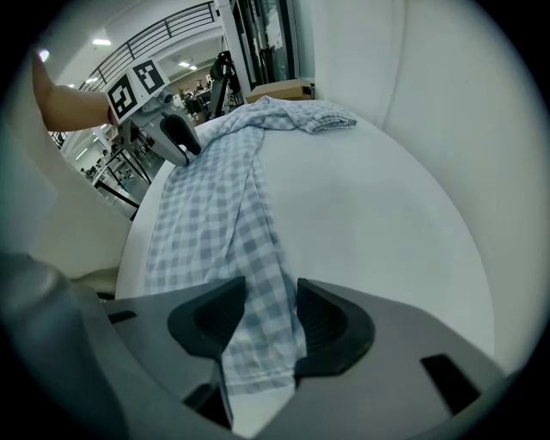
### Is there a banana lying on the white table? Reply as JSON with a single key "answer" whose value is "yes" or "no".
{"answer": "no"}

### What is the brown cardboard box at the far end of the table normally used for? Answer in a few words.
Storing or shipping things

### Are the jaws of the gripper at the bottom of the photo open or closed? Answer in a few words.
They are open.

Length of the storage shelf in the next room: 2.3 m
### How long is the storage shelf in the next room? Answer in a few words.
2.3 m

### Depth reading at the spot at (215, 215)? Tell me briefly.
Somewhere near 14.7 cm.

